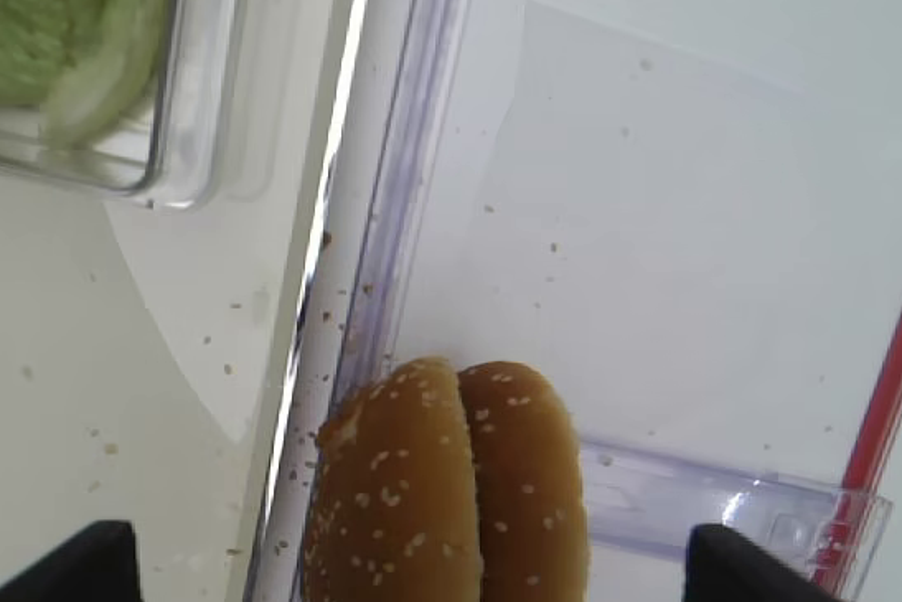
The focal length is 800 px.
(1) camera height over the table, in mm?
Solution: 246
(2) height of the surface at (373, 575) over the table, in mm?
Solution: 91
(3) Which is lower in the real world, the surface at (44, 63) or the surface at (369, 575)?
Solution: surface at (44, 63)
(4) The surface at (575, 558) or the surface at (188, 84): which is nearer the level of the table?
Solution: surface at (188, 84)
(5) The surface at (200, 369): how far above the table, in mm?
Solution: 0
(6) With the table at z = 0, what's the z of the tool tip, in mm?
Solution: 137
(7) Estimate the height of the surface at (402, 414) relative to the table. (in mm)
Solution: 70
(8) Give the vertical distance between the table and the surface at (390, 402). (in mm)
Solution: 64
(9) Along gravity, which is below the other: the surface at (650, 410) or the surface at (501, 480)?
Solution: surface at (650, 410)
